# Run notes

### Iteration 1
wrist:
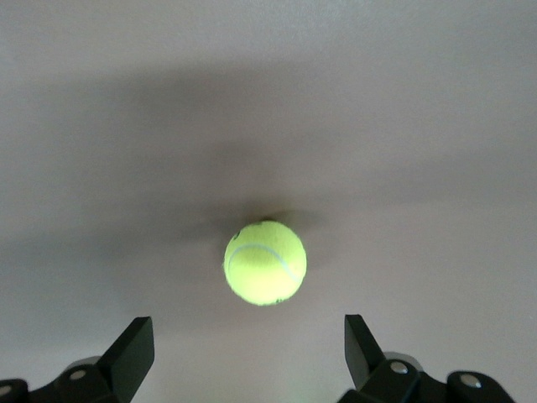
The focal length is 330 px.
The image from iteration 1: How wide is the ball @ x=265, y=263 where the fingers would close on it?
~6.9 centimeters

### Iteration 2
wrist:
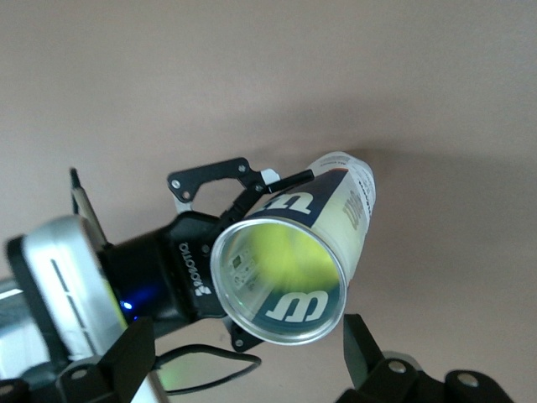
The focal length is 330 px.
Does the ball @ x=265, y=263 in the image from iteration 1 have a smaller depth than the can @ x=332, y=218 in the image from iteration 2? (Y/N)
N
